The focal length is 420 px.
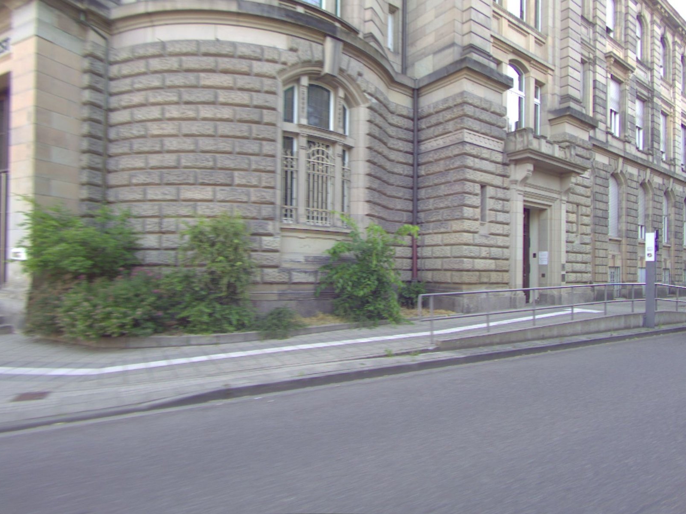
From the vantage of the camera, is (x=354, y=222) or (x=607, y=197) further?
(x=607, y=197)

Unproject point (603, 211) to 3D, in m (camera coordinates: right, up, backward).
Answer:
(11.90, 2.00, -19.92)

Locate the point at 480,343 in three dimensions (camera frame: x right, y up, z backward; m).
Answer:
(2.56, -1.55, -7.99)

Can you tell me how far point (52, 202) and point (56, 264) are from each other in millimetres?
1381

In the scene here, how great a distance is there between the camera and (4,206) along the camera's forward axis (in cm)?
1009

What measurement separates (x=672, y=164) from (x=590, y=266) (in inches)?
490

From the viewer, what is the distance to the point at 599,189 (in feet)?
65.0

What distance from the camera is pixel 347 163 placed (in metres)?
11.3

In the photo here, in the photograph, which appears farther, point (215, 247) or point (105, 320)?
point (215, 247)

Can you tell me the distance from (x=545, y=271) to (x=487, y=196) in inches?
162

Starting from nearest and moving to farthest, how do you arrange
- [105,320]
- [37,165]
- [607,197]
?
[105,320]
[37,165]
[607,197]

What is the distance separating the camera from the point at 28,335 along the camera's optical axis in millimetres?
7702

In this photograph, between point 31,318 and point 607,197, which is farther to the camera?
point 607,197

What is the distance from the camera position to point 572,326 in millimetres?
9940

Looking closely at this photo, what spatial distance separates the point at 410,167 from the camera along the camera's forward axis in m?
13.1

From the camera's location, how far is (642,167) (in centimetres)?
2281

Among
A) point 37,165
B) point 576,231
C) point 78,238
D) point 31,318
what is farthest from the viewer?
point 576,231

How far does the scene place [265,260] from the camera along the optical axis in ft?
30.8

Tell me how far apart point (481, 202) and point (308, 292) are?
6093 millimetres

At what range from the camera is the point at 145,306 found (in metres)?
7.25

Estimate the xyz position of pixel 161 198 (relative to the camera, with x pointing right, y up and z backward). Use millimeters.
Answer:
(-4005, 1231, -9136)

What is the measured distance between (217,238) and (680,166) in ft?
104

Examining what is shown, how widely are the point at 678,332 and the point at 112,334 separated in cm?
1293
